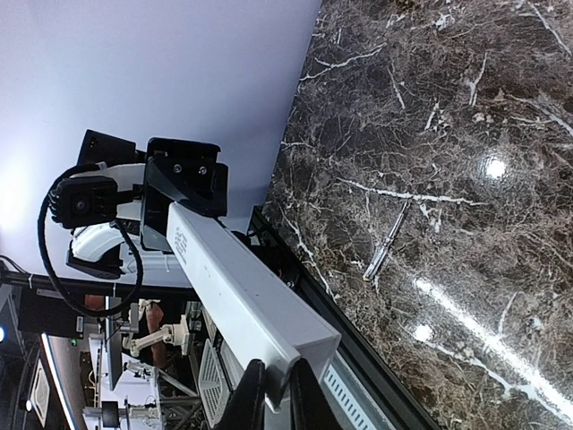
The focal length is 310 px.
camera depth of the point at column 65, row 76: 21in
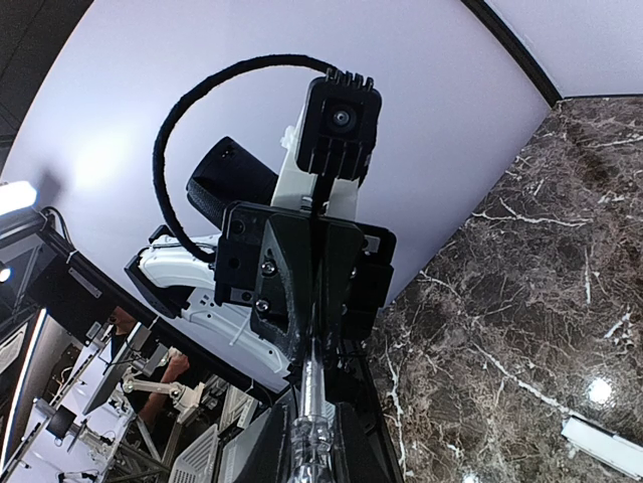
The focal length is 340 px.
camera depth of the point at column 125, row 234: 27in
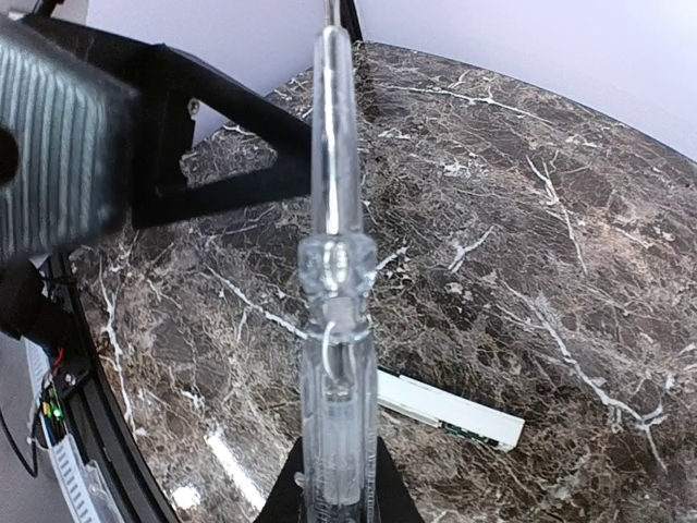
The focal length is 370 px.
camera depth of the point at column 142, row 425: 13in
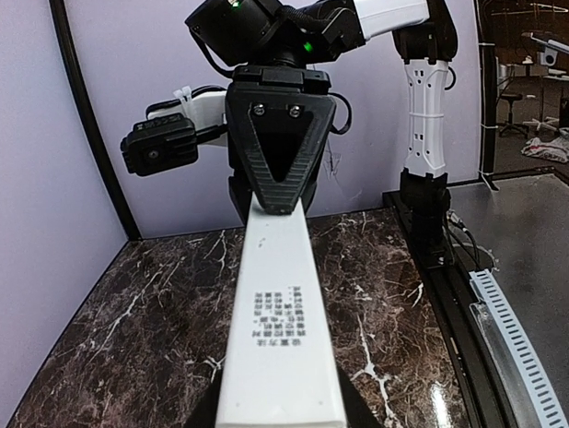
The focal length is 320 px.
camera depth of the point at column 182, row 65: 26in
